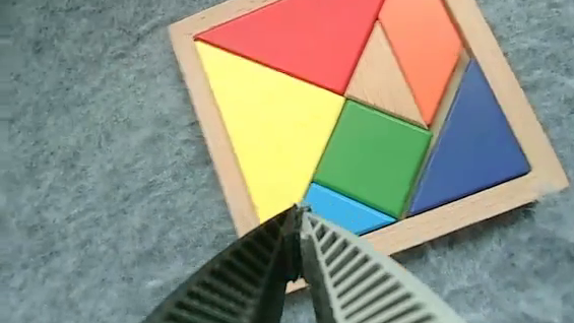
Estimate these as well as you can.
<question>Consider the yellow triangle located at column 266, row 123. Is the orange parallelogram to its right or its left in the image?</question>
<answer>Right.</answer>
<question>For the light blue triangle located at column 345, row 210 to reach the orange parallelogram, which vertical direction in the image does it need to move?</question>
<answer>Up.</answer>
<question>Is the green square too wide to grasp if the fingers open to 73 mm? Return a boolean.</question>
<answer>False</answer>
